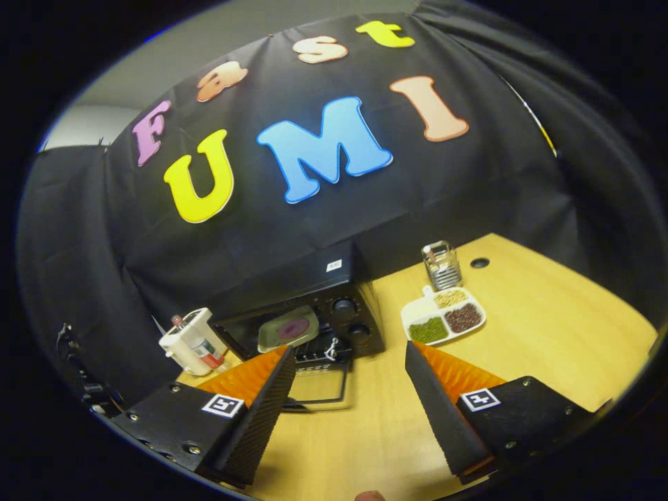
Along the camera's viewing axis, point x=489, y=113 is 531 mm out.
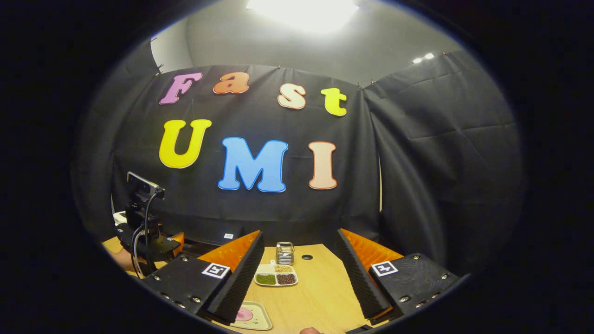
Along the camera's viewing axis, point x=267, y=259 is 589 mm out.
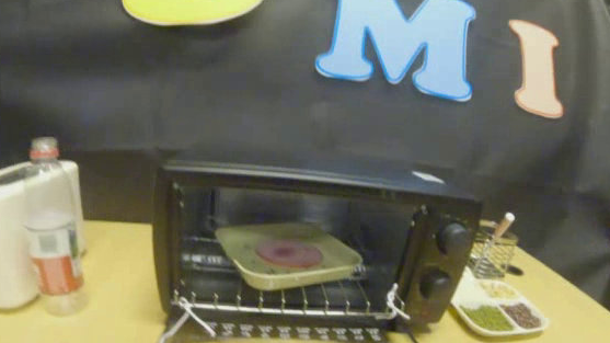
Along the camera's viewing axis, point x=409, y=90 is 735 mm out.
